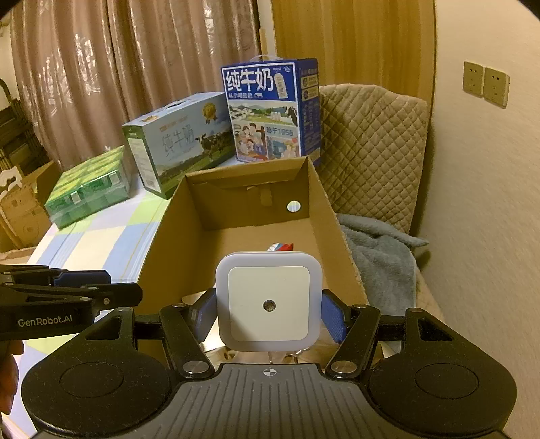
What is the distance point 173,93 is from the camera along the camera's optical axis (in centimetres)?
129.4

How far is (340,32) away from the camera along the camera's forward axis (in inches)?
19.29

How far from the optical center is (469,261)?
1.865 ft

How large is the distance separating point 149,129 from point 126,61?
110.7 cm

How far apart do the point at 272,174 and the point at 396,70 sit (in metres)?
0.546

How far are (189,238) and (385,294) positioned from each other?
517 mm

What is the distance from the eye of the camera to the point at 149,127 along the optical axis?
0.476m

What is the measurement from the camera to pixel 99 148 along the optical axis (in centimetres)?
143.5

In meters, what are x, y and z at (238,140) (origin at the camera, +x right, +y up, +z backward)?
(-0.087, 0.254, -0.653)

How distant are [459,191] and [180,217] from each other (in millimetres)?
744

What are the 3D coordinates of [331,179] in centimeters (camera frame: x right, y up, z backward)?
(17.8, 15.7, -70.4)

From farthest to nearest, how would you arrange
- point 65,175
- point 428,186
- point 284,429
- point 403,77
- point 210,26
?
1. point 210,26
2. point 428,186
3. point 65,175
4. point 403,77
5. point 284,429

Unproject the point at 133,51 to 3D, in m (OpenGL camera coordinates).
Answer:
(-0.804, 1.074, -1.035)

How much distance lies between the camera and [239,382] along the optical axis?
0.052m

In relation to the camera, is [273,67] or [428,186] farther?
[428,186]

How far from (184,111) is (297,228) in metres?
0.391

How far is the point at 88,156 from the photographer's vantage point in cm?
143.6

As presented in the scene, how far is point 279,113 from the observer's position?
520 mm

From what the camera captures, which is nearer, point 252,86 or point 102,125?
point 252,86

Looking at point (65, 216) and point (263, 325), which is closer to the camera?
point (263, 325)

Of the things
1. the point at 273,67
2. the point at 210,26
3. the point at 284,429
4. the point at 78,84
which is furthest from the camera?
the point at 78,84

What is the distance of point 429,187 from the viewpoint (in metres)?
0.754

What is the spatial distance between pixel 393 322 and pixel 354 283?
133 mm
